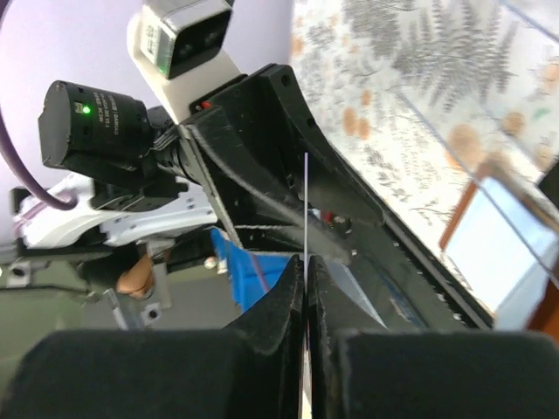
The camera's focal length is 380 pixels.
Q1. farther from camera: pixel (278,58) than pixel (329,97)?
A1. Yes.

Q2. Seen from the camera, which is farther off, pixel (124,157) or pixel (446,305)?
A2. pixel (446,305)

Q3. Tell me how far into the scene pixel (251,67) sits, measured from the camera. In mm, please.
A3. 786

Q4. Distance, pixel (484,369) to pixel (251,67)? In mm, please.
A4. 819

Q5. How far away from the viewer does pixel (484,369) sit? In mm, please.
A5. 30

Q6. Depth to pixel (106,163), please. In mm, please.
A6. 278

Q7. Based on this photo, what's the distance between pixel (329,97) and pixel (124,157)? In mm, please.
A7. 370

